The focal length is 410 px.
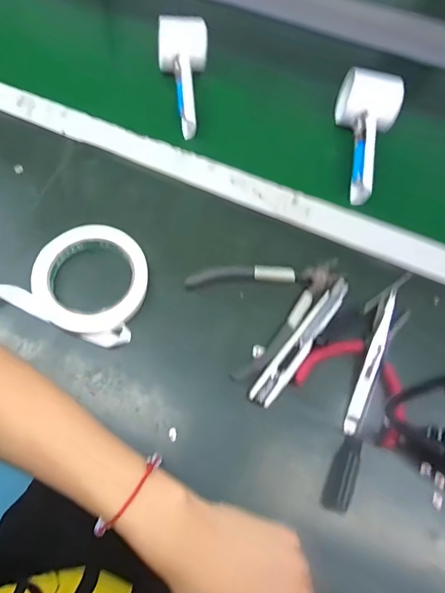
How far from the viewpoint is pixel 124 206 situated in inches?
16.51

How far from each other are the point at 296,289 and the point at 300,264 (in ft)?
0.110

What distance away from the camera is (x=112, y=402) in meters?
0.342

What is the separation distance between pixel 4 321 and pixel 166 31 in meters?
0.387

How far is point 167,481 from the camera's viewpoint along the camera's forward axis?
0.994 ft

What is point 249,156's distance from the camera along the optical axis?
98.6 cm

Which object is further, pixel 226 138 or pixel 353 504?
pixel 226 138

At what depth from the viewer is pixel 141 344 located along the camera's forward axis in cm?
37.0

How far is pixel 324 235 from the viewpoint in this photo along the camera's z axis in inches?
16.85

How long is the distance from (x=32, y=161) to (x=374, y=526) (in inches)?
18.41

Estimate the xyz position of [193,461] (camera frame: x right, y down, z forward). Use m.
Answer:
(-0.026, 0.132, 0.342)

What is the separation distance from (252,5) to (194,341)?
2.667 ft

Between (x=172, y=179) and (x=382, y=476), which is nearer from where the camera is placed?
(x=382, y=476)

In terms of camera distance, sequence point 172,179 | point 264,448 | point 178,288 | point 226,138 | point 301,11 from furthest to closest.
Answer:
1. point 226,138
2. point 301,11
3. point 172,179
4. point 178,288
5. point 264,448

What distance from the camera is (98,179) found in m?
0.419

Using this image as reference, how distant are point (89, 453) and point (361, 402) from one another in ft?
0.736

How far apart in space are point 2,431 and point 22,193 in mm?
253

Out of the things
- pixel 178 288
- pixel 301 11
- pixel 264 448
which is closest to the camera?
pixel 264 448

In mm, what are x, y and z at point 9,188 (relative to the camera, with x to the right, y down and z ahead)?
(-230, -117, 407)

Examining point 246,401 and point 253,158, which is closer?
point 246,401

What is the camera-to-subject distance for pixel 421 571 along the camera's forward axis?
1.129 ft

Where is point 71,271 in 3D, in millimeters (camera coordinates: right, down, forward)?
(-147, -24, 377)

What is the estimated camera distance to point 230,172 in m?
0.444
